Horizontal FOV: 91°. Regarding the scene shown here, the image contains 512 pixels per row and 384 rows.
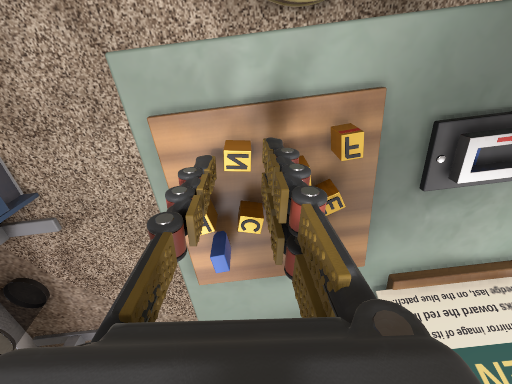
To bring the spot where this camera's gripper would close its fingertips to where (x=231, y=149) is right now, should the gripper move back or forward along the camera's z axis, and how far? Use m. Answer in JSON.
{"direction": "forward", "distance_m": 0.030}

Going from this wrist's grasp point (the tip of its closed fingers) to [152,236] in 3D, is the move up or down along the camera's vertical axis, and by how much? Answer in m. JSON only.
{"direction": "down", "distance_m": 0.027}

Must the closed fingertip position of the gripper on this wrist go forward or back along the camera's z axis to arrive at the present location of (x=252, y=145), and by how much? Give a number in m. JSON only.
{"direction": "forward", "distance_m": 0.056}

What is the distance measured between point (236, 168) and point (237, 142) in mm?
26

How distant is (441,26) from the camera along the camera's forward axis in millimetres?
194

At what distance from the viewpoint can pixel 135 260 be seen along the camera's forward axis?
1354 millimetres

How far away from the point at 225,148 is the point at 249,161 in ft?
0.071

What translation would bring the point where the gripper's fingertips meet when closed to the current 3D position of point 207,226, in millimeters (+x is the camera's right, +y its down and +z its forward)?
(-32, 40, 60)

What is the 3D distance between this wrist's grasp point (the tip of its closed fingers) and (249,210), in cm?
7.3

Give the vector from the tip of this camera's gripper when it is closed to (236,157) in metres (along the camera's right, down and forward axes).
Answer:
(-0.004, -0.018, 0.030)

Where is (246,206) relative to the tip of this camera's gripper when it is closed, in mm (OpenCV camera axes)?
(2, 22, 73)

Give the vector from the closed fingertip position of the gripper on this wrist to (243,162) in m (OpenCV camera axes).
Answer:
(0.001, -0.015, 0.033)

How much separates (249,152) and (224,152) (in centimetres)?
1.9

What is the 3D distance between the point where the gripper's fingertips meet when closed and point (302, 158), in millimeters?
79

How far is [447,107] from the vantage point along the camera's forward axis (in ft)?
0.734

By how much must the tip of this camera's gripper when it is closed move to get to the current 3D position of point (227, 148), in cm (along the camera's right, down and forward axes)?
(-1.1, -2.6, 3.2)

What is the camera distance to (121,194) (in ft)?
3.819

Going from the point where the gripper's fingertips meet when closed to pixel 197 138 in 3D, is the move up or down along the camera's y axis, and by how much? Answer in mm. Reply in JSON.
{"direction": "up", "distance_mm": 38}

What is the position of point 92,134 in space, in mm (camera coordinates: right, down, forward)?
(-666, -234, 1030)

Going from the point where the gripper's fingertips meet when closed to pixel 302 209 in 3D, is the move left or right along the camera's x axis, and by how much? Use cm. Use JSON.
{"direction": "right", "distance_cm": 2.9}
